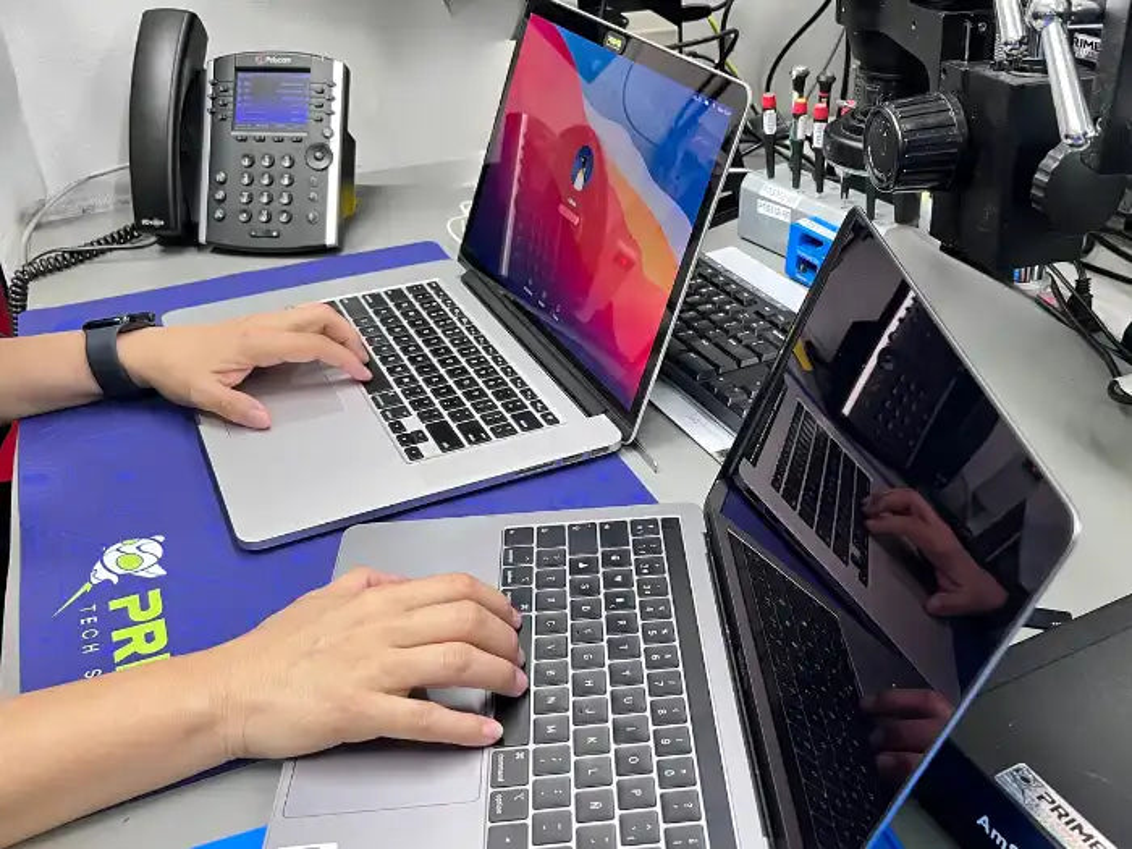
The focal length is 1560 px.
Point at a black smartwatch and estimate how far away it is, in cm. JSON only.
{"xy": [109, 351], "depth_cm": 122.5}
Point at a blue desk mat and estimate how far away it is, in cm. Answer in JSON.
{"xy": [170, 510], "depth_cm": 110.3}
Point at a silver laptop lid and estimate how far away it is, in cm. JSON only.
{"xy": [917, 513], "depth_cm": 77.5}
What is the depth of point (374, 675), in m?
0.900
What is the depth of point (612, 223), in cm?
116.3
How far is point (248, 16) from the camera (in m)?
1.663
